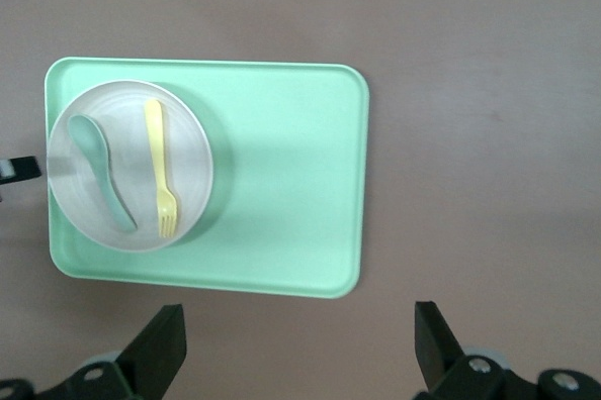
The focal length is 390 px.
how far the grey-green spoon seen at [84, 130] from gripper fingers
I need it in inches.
About 15.8 inches from the grey-green spoon seen at [84, 130].
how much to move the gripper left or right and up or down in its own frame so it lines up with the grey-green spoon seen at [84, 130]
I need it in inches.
The in-plane displacement from the gripper axis to the grey-green spoon seen at [84, 130] amounts to 10.4 inches to the left and 2.7 inches up.
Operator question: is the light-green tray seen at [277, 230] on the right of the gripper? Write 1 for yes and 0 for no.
0
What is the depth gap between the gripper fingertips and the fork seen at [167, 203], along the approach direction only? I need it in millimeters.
296 millimeters along the approach axis.
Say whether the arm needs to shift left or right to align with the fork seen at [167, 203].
Left, no doubt.
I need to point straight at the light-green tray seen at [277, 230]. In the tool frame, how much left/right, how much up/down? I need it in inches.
In the tool frame, pointing the fingers straight at the light-green tray seen at [277, 230] calls for a shift of 1.7 inches to the left and 1.9 inches down.
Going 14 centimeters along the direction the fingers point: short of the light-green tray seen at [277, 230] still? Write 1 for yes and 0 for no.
1
